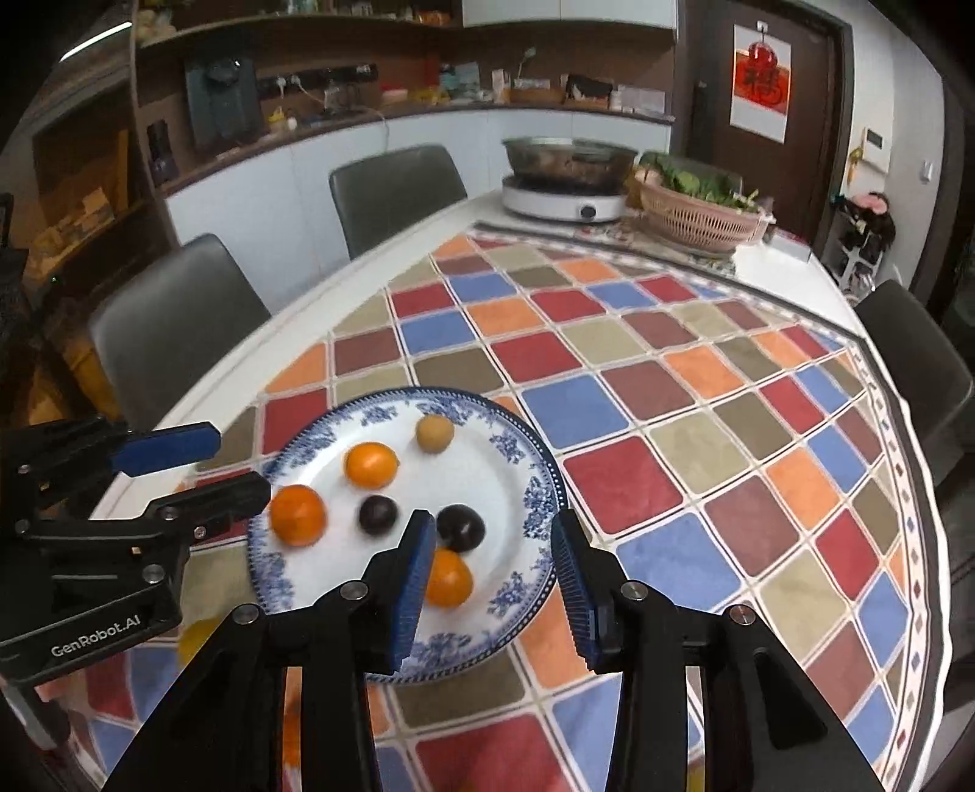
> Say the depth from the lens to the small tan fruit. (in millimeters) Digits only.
259
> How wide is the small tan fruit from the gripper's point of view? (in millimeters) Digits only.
27
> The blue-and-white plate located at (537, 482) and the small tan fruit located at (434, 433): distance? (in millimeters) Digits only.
78
